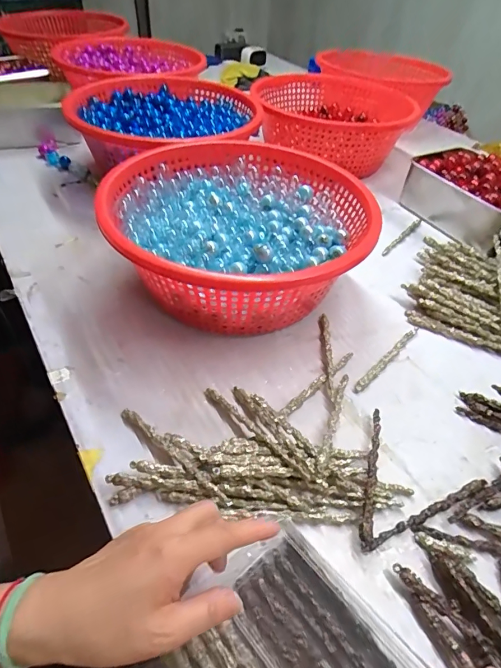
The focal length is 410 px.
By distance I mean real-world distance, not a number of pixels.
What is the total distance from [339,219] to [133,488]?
0.46 m

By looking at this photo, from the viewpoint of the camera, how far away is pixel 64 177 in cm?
78.6

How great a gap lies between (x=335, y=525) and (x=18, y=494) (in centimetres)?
110.7

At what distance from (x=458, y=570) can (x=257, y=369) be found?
278mm

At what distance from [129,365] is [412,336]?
38.1 centimetres

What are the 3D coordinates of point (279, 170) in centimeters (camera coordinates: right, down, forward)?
(4.7, -26.9, 66.6)

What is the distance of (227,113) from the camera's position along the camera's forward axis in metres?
0.81

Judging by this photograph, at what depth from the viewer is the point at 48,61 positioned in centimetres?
101.8

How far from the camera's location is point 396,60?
3.254 feet

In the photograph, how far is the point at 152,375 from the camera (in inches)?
19.36

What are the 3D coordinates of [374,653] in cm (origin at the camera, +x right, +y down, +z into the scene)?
(9.4, 24.3, 30.8)

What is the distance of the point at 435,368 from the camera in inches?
20.77

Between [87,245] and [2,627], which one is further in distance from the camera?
[87,245]

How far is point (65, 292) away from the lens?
0.58m

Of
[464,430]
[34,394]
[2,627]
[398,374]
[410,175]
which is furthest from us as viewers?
[34,394]

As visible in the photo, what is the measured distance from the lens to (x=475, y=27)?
1.67 m

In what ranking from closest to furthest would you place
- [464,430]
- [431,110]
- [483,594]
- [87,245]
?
[483,594], [464,430], [87,245], [431,110]

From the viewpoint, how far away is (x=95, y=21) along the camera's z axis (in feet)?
3.54

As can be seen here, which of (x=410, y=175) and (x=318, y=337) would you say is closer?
(x=318, y=337)

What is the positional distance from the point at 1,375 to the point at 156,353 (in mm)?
780

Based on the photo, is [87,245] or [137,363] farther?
[87,245]

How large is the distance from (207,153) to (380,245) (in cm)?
33.1

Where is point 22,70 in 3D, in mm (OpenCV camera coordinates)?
(-531, -614, 945)
